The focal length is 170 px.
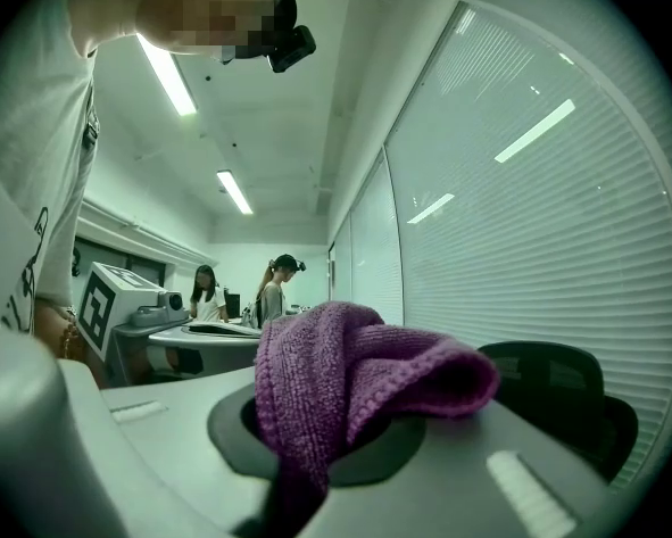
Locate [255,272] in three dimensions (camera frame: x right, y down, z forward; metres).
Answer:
(-1.984, 0.080, 3.974)

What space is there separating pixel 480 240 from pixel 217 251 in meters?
4.93

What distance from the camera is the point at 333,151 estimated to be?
8.312 feet

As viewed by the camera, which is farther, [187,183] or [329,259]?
[329,259]

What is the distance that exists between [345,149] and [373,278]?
214.2 cm

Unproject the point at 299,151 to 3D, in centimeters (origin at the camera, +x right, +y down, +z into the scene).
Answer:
(-56.2, -189.4, 243.7)

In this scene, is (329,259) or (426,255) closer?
(426,255)

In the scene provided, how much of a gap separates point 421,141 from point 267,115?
2.08 m

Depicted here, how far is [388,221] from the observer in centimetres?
123.3

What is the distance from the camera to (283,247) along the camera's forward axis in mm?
4171

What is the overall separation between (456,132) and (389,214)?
0.71 meters

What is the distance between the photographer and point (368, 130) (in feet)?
4.72

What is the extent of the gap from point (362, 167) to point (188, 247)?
3198 millimetres

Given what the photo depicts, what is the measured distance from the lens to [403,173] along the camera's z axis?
99.7 centimetres

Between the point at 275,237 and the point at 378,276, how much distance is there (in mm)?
3463

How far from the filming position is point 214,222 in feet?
12.95

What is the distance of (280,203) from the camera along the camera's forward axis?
3906 millimetres

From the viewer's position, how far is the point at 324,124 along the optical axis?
194.6 centimetres

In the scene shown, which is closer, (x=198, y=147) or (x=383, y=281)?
(x=383, y=281)

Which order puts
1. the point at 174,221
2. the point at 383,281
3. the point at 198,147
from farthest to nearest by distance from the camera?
the point at 174,221, the point at 198,147, the point at 383,281

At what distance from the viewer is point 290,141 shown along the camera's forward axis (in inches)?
87.06

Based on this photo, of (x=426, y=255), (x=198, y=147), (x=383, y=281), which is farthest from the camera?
(x=198, y=147)

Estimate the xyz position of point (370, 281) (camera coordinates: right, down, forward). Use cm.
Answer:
(31.5, 11.5, 157.6)
